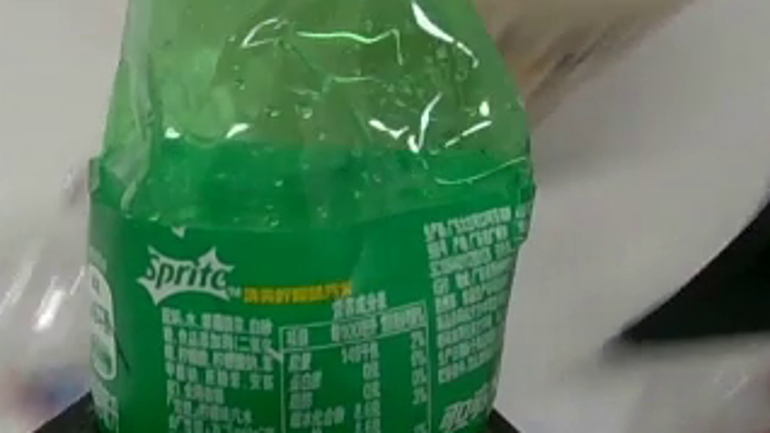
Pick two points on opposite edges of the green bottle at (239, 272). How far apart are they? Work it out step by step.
Real span ≈ 5.2 cm
Edge pixels: (87, 251), (507, 309)
Apparent span = √((507 - 87)² + (309 - 251)²) = 424 px
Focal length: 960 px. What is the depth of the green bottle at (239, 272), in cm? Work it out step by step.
Distance from the camera = focal length × real span / apparent span = 960 × 5.2 / 424 = 11.8 cm
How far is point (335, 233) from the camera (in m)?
0.103
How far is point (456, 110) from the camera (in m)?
0.111
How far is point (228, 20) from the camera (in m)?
0.108
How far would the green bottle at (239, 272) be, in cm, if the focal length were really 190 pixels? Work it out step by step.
Distance from the camera = focal length × real span / apparent span = 190 × 5.2 / 424 = 2.3 cm
